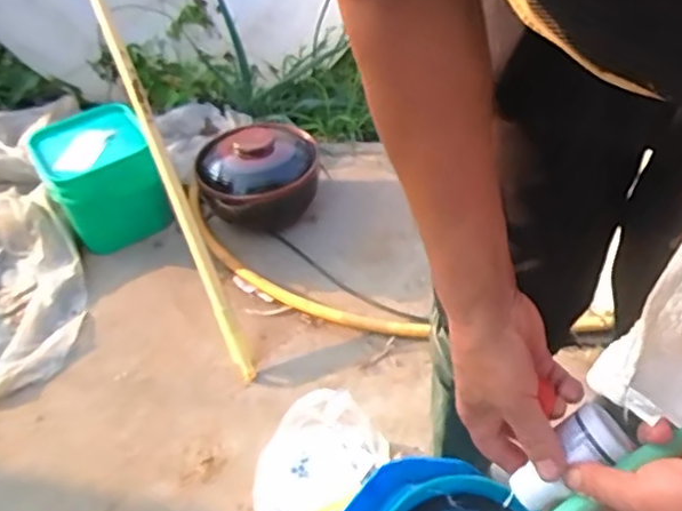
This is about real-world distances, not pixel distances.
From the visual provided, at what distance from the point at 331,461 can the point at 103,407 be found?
420 millimetres

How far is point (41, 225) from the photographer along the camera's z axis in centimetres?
139.2

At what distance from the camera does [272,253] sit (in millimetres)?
1380

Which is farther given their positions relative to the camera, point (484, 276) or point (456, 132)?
point (484, 276)

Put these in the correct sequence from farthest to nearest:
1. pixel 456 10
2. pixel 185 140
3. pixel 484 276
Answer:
pixel 185 140 > pixel 484 276 > pixel 456 10

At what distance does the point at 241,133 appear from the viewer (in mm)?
1451

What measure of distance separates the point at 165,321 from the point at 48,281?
10.01 inches

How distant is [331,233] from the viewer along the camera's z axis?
1390 millimetres

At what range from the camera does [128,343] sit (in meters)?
1.27

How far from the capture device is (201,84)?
1755 mm

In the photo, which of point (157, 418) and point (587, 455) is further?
point (157, 418)

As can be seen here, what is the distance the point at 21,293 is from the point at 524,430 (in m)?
1.21

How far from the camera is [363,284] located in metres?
1.29

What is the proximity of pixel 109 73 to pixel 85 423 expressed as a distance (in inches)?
39.64

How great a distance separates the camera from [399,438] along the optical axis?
105.4cm

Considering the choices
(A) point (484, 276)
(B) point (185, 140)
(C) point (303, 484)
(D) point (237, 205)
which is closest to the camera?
(A) point (484, 276)

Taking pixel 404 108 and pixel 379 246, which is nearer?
pixel 404 108

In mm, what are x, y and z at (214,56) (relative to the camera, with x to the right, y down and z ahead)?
(-318, -502, 1717)

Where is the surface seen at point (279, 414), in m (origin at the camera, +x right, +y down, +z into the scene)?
(-0.097, 0.253, 1.111)

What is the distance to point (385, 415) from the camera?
1.10 meters

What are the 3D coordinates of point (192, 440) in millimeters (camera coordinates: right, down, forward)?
(-231, 290, 1102)

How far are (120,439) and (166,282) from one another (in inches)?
13.38

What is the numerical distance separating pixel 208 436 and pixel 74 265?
50.1cm
